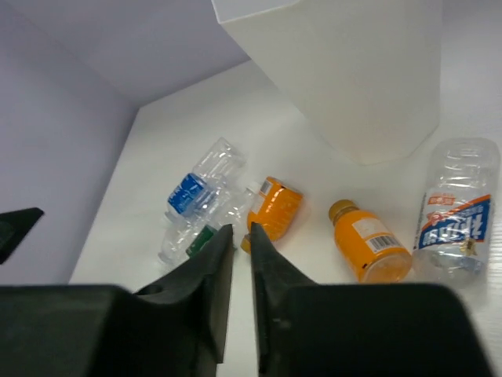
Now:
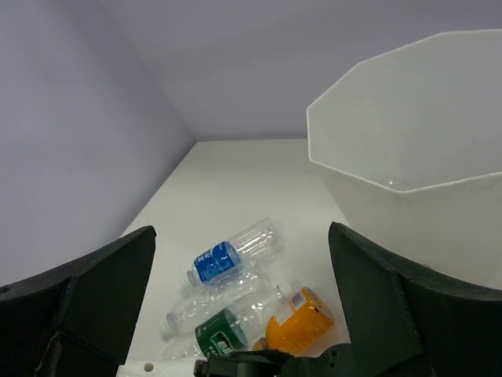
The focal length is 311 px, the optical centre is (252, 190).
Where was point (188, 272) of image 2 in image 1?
[166, 213]
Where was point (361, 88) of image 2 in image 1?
out of view
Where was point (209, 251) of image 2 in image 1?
[178, 186]
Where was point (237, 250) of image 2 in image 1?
[203, 175]
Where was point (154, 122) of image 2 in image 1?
[88, 98]
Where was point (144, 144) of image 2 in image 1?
[86, 122]
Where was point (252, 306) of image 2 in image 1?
[230, 212]
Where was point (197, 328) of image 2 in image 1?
[187, 249]
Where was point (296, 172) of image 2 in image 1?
[239, 96]
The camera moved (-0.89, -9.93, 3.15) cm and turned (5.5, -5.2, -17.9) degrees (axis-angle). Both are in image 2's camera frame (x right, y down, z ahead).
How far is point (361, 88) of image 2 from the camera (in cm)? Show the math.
Same point in image 1: out of view, so can't triangulate
Depth ~ 35.4 cm
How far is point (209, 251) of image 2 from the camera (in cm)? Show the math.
Same point in image 1: (178, 186)
Lens distortion: small
With the camera's turn undone = (178, 186) rotated by (-5.5, 5.2, 17.9) degrees = (207, 197)
Shift in y = 197 - 251 = -54 px
Pixels from centre = 197 - 190 = 7 px
Depth = (focal length * move down - pixels from centre * move ahead) / shift = (311 * (-9.93) - 7 * 3.15) / (-54) = (-3088.23 - 22.05) / (-54) = -3110.28 / (-54) = 57.6 cm
